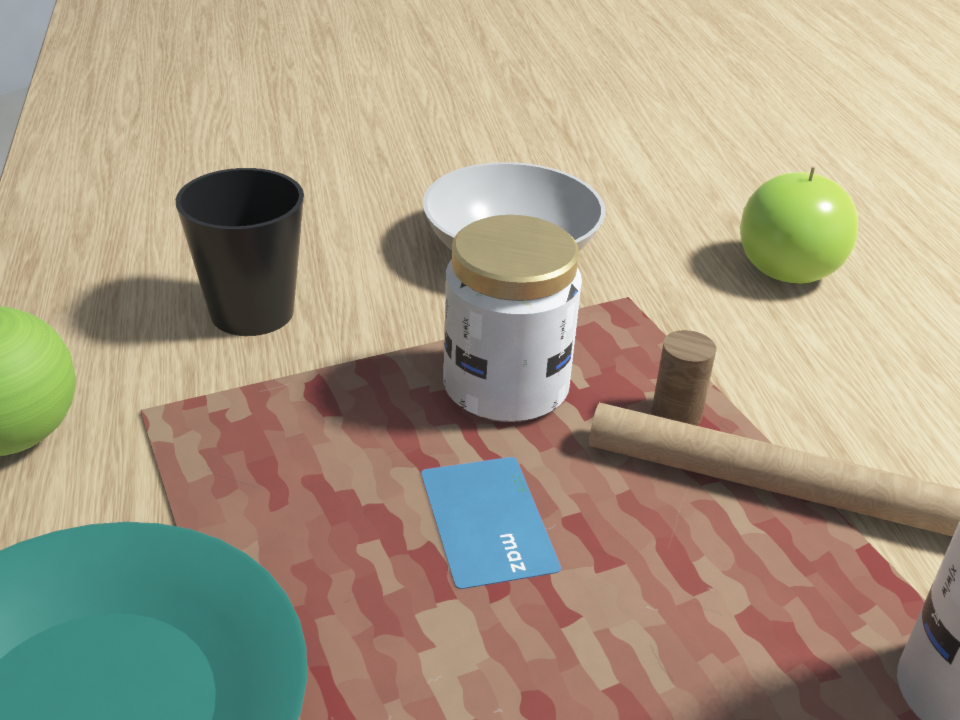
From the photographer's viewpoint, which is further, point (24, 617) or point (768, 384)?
point (768, 384)

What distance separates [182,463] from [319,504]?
3.25 inches

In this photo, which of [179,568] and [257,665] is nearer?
[257,665]

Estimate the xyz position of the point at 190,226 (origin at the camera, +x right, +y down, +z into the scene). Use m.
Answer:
(-0.170, -0.079, 0.636)

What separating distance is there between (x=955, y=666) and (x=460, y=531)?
23.6 centimetres

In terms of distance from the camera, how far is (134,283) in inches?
28.69

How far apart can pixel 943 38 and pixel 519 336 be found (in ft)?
2.718

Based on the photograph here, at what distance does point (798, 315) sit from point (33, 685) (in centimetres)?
51.5

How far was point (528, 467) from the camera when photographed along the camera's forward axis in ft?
1.954

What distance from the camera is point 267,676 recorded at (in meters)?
0.462

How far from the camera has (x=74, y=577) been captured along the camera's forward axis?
0.505m

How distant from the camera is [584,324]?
70.7cm

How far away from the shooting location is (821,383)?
670mm

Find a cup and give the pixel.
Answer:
(244, 256)

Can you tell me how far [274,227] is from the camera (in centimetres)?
63.6

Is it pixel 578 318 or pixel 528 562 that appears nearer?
pixel 528 562

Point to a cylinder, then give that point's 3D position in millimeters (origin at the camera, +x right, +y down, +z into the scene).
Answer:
(684,376), at (114, 9, 603)

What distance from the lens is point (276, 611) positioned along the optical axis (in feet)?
1.585

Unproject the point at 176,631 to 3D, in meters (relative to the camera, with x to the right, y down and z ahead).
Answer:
(-0.138, 0.124, 0.493)
